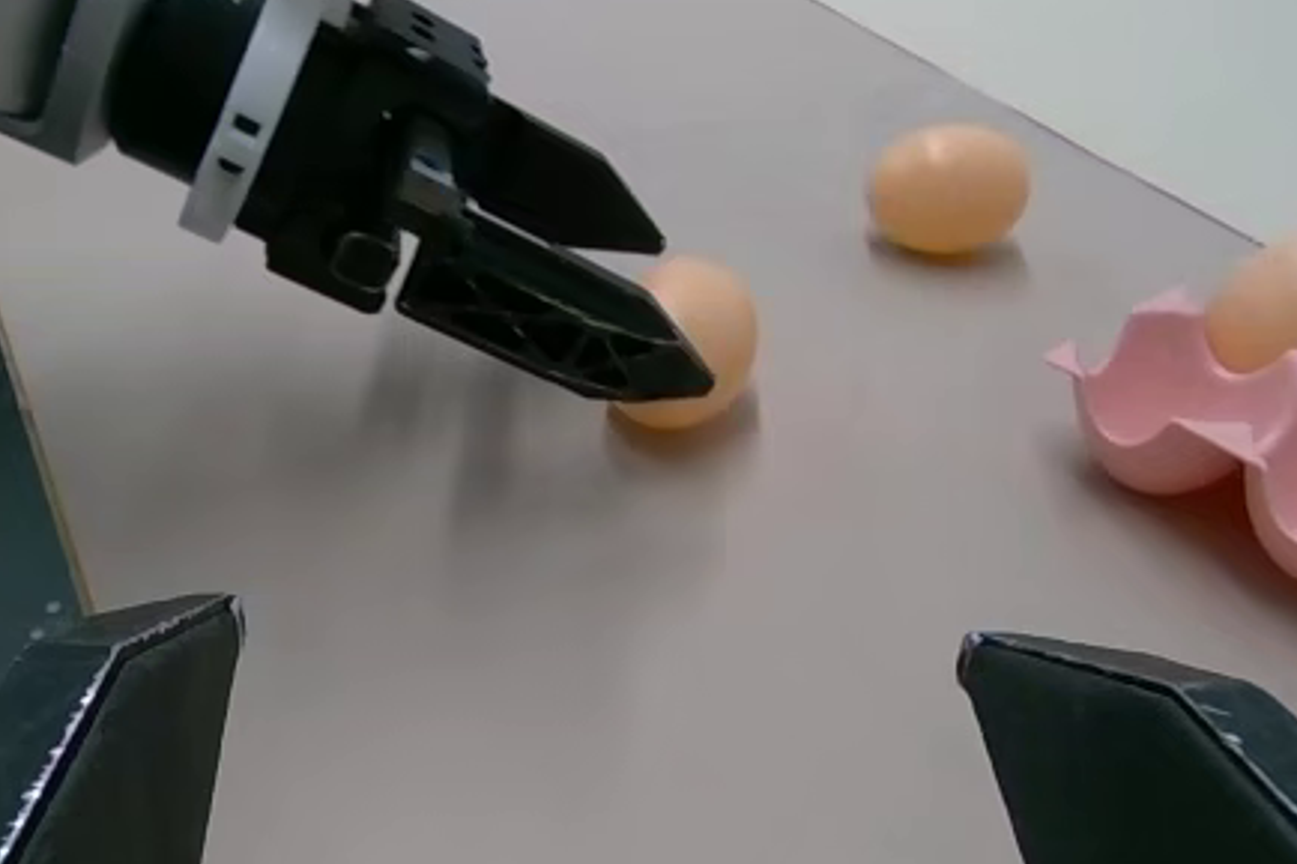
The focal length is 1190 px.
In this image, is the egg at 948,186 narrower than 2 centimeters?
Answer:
Nope
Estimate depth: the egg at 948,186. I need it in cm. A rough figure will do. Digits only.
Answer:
35
